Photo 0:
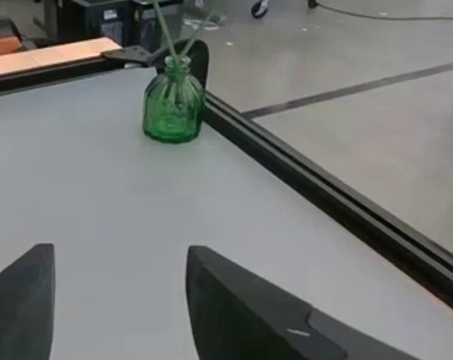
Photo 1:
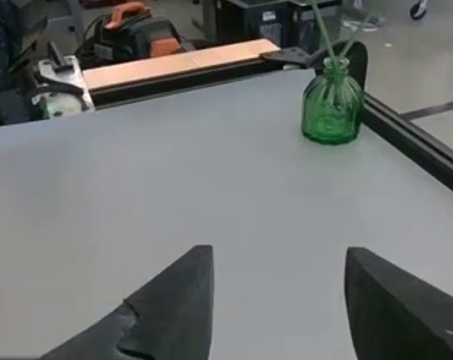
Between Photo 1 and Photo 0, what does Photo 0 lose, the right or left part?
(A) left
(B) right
A
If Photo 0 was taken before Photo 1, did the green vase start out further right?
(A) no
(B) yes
A
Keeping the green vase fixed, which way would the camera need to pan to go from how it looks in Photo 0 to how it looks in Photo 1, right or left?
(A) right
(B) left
B
